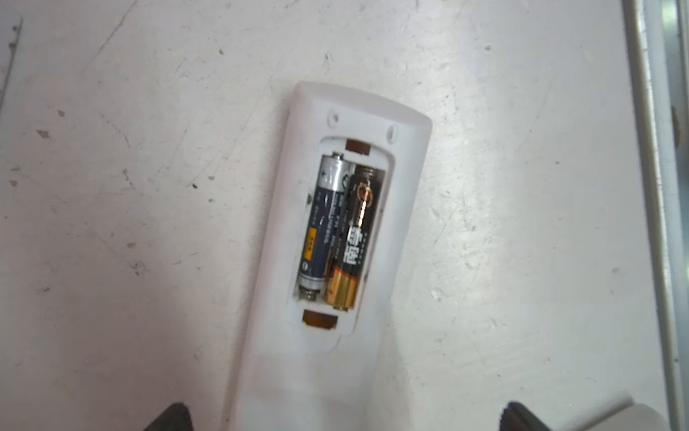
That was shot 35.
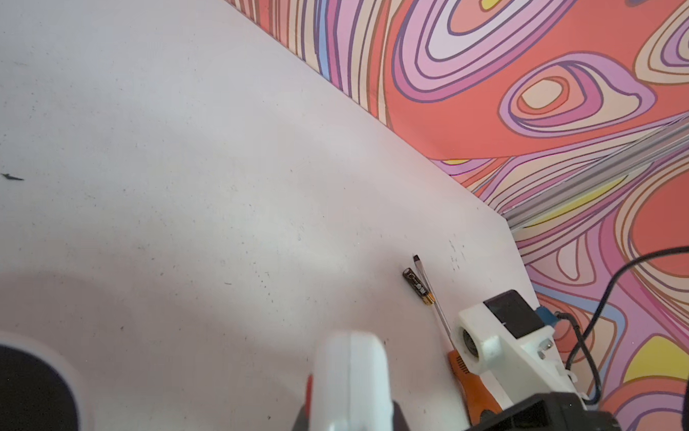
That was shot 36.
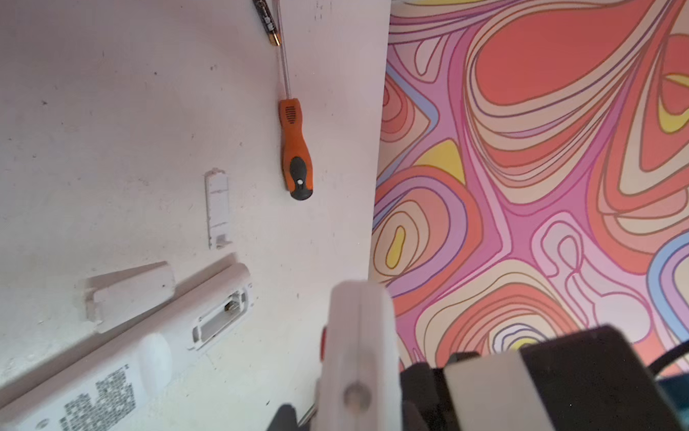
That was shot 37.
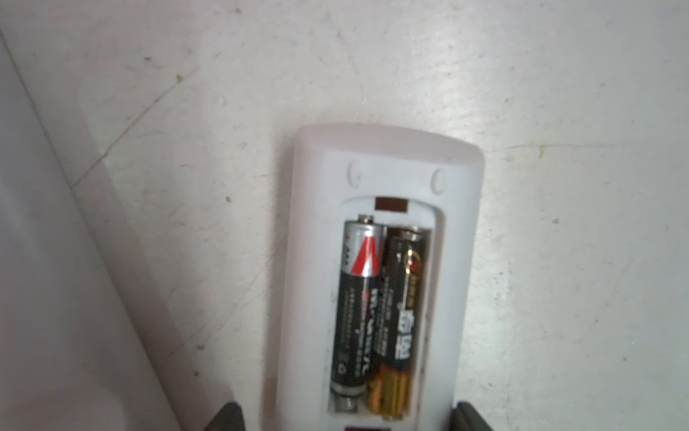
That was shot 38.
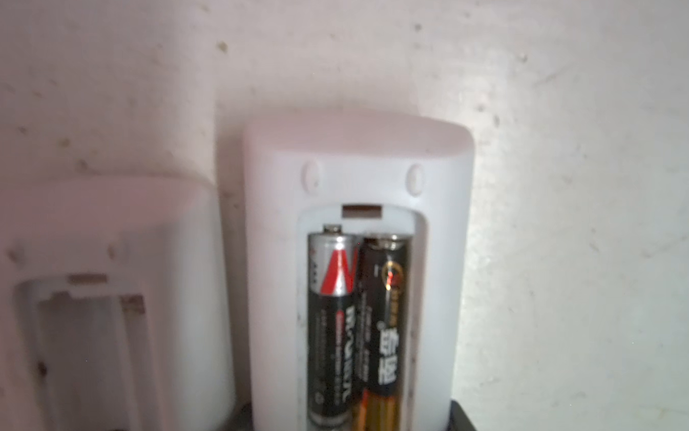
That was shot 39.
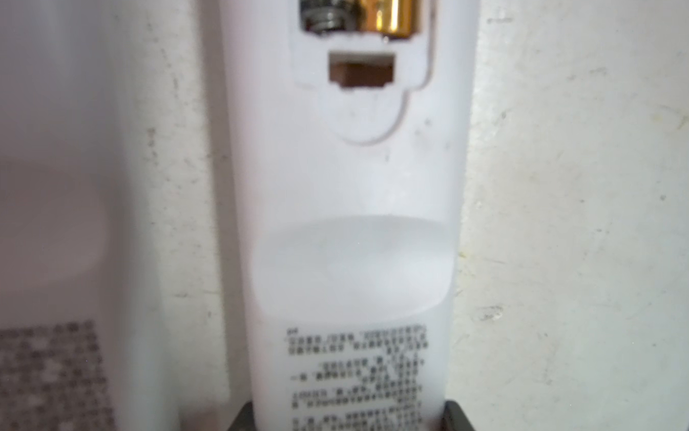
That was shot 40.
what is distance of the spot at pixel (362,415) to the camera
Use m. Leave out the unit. 0.076
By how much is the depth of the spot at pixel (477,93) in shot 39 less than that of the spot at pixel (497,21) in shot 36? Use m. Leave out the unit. 0.360
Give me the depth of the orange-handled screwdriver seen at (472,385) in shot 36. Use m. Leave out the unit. 0.324
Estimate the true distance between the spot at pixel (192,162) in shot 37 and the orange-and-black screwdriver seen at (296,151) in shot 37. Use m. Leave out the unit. 0.126
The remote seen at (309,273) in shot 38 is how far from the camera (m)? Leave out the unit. 0.084
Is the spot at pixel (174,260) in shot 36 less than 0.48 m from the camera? yes
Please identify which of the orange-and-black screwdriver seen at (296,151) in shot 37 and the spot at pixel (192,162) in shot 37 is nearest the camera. spot at pixel (192,162) in shot 37
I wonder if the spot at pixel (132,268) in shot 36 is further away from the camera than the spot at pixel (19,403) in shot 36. yes
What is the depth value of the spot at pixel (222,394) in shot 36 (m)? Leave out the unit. 0.180
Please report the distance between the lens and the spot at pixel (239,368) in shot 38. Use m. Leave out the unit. 0.103
